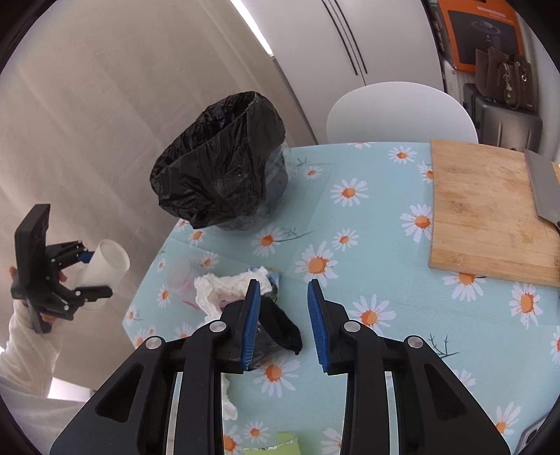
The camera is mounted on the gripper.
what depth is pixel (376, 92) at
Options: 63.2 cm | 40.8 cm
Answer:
40.8 cm
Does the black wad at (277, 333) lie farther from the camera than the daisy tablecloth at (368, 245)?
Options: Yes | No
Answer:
No
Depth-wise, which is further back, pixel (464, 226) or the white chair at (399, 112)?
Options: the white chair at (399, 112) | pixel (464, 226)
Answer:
the white chair at (399, 112)
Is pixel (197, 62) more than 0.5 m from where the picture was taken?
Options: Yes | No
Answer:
Yes
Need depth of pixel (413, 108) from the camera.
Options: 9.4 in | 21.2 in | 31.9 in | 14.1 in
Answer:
14.1 in
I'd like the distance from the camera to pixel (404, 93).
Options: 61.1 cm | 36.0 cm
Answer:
36.0 cm
